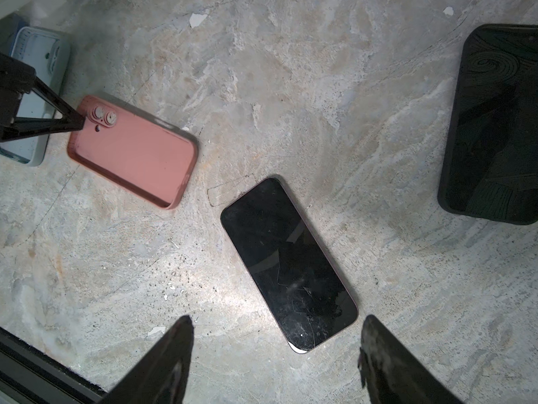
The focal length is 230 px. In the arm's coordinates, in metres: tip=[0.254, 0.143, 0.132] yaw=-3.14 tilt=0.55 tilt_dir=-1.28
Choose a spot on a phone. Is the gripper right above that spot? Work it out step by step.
Phone: pixel (287, 263)
Going straight down, the gripper lands at: (295, 263)
Error right in the image ≈ -0.007 m
Error up in the image ≈ 0.000 m
Image right, in the arm's axes = (cos(yaw), sin(yaw)) = (cos(-3.14), sin(-3.14)) = (-1.000, -0.002)
Image up, in the arm's axes = (-sin(yaw), cos(yaw)) = (0.002, -1.000)
Move = error right × image right + error up × image up = -0.007 × (-1.000, -0.002) + 0.000 × (0.002, -1.000) = (0.007, 0.000) m
New position = tip + move = (0.254, 0.143) + (0.007, 0.000) = (0.261, 0.143) m
Distance to move = √(0.007² + 0.000²) = 0.007 m
Lined up (within 0.02 m)? 0.007 < 0.02, so yes
